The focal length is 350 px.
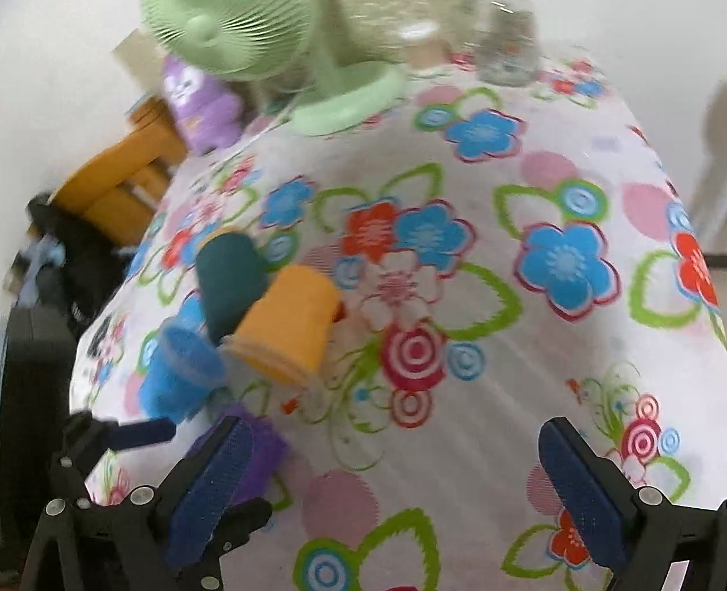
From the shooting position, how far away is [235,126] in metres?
0.521

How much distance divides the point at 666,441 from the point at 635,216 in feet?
0.587

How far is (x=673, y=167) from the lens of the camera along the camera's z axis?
0.490 meters

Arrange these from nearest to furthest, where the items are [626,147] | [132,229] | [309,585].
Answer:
1. [309,585]
2. [626,147]
3. [132,229]

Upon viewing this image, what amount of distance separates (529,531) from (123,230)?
1164 mm

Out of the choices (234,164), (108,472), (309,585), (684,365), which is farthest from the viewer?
(234,164)

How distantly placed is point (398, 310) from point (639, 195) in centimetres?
23.5

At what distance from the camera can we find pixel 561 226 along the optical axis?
9.59 inches

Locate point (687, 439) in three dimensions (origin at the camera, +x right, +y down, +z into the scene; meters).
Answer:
(0.203, 0.088, 0.138)

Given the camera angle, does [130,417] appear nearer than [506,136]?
No

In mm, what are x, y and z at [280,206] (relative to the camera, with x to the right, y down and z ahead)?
(-94, -101, 384)

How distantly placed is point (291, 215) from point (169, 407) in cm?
22.7

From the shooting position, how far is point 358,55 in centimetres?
47.6

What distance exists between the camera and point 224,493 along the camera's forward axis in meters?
0.086

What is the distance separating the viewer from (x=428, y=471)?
201 mm

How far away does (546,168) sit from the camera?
0.276m

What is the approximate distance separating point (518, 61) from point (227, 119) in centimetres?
44.0

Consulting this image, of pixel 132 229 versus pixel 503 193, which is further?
pixel 132 229

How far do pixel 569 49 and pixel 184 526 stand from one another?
61.9cm

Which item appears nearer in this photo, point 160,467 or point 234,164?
point 160,467

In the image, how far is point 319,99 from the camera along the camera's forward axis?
1.455ft

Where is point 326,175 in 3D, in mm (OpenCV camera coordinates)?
(-43, -135, 380)

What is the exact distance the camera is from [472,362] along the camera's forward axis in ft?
0.734
